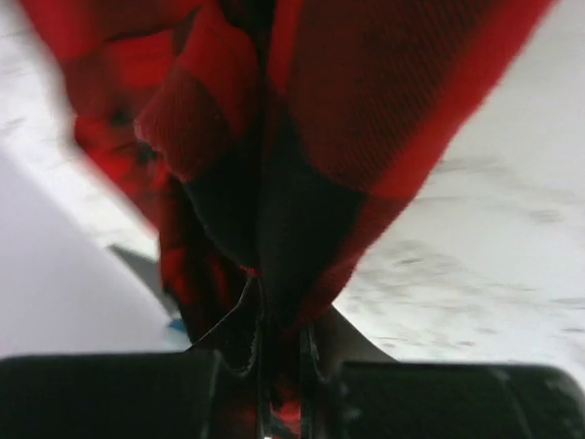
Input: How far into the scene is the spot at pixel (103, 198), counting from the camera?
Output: approx. 45.2 centimeters
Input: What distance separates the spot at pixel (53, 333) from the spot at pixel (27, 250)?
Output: approx. 12.4 centimeters
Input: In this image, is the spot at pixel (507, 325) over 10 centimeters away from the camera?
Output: yes
